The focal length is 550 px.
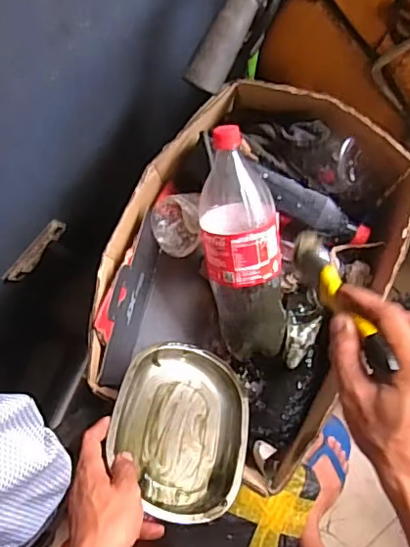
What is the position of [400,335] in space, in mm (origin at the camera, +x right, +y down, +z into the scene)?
(145, 46, 409)

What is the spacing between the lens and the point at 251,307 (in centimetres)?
70.0

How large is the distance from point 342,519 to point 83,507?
80.5 centimetres

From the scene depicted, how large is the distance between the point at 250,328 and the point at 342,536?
2.133 ft

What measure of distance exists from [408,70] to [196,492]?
2.175ft

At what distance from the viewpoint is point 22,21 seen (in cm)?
43.5

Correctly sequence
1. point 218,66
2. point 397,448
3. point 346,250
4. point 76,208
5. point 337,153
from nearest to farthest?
point 397,448 → point 218,66 → point 337,153 → point 346,250 → point 76,208

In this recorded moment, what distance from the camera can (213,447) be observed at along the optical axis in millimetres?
631

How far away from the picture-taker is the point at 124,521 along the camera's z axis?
47.1 cm

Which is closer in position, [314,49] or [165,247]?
[165,247]

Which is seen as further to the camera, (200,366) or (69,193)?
(69,193)

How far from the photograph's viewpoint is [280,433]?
0.723 m

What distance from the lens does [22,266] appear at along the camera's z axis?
82.2 centimetres

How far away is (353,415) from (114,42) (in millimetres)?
435

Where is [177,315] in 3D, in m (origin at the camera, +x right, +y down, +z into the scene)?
(-0.039, 0.061, 0.781)

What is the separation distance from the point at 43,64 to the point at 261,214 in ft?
0.919

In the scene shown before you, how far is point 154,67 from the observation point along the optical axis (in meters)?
0.714

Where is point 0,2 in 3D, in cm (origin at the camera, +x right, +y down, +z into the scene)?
(-14.3, -18.8, 39.9)

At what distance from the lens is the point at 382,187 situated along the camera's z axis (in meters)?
0.760

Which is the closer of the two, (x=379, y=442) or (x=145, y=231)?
(x=379, y=442)

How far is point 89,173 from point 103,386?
309 mm

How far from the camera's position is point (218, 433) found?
644mm

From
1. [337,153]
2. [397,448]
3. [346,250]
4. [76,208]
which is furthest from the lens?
[76,208]
